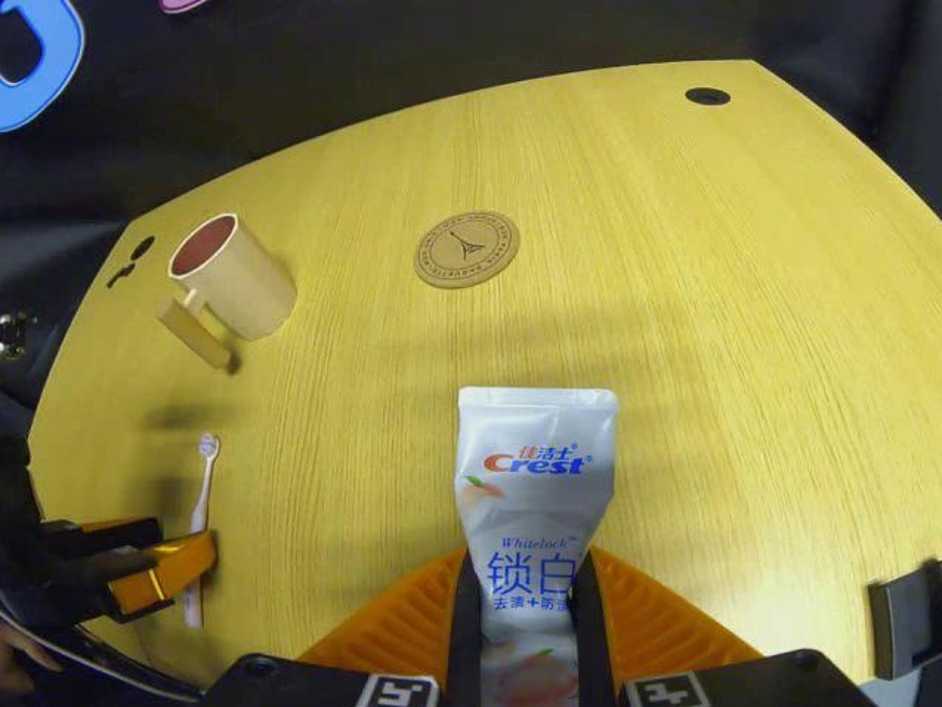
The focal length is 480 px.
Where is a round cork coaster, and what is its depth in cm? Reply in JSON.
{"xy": [465, 250], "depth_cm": 39.5}
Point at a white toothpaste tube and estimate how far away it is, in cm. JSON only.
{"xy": [537, 431], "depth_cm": 13.2}
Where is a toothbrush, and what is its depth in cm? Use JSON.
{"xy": [207, 438], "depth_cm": 32.4}
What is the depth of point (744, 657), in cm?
7.1
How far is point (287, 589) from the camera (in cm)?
25.2
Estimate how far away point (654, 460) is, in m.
0.26
